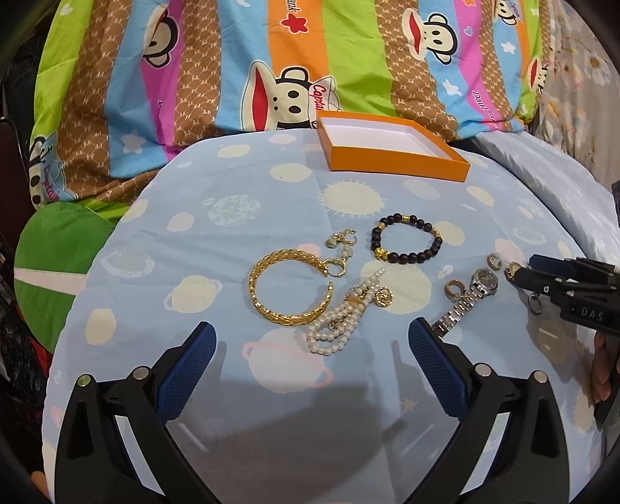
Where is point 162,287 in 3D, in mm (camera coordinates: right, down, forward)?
(-112, 27, 156)

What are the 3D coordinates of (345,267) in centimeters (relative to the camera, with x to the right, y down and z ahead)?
(2.6, 1.1, 17.2)

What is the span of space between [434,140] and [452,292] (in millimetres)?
322

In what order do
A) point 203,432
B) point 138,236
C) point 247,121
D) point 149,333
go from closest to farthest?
point 203,432, point 149,333, point 138,236, point 247,121

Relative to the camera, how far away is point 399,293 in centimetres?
15.7

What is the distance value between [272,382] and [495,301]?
176mm

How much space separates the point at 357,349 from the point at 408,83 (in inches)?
22.82

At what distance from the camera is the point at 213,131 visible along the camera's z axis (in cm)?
42.0

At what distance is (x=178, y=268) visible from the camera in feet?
0.56

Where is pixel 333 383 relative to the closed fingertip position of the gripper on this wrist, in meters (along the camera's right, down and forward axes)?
(0.013, 0.037, -0.014)

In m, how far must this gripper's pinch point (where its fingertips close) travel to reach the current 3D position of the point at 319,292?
0.03

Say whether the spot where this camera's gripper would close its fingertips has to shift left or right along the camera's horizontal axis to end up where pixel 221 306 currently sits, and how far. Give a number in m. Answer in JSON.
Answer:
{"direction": "left", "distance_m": 0.059}

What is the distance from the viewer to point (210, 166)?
0.29 metres

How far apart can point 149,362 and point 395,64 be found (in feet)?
2.23

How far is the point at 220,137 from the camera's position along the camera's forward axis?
380 mm

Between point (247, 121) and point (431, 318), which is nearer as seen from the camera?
point (431, 318)

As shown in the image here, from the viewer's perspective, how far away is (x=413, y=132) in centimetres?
40.7

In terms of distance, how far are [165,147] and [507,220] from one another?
2.137 ft

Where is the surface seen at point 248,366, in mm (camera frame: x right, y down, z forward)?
(-35, 65, 122)

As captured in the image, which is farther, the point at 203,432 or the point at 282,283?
the point at 282,283

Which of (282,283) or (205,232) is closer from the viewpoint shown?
(282,283)

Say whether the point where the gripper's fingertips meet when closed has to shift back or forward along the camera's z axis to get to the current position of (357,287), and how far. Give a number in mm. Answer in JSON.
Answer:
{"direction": "forward", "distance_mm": 22}

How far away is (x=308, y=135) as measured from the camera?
36.9 centimetres

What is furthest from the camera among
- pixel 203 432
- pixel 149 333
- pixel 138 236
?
pixel 138 236

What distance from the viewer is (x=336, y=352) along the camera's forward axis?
12.9cm

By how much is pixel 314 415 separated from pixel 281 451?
0.088 feet

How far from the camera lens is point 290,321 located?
0.461 ft
